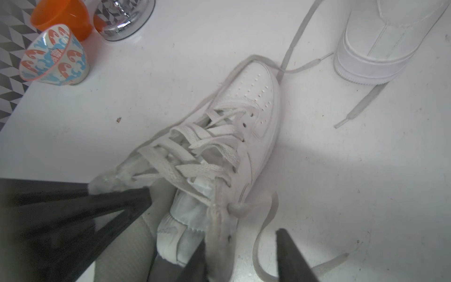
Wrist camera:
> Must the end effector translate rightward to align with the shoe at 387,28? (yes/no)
yes
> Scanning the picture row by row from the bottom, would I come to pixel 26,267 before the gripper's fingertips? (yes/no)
Yes.
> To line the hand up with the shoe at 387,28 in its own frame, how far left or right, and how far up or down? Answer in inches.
Aligning the claw with the shoe at 387,28 in the end effector's frame takes 4.9 in to the right and 4.4 in up.
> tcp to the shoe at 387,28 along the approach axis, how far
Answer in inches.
Along where the gripper points, the separation between its tips and the shoe at 387,28 is 4.0 in.
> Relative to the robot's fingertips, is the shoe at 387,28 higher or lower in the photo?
The shoe at 387,28 is higher in the photo.
